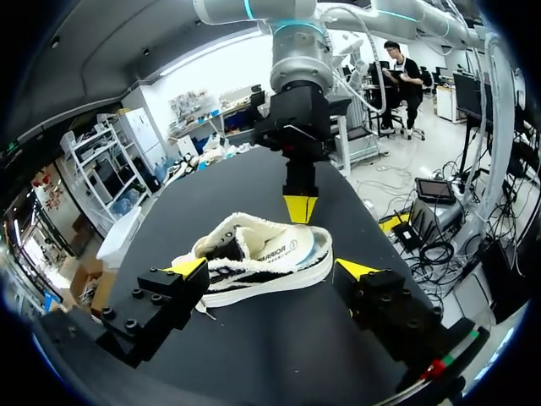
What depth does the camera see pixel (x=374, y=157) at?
167.2 cm.
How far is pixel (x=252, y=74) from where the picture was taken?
368.0 cm.
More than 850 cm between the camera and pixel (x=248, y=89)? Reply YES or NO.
NO.
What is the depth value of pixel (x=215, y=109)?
412.5 cm.
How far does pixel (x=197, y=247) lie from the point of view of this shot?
22.5 cm.
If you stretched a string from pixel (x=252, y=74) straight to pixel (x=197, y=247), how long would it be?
470.3 cm.
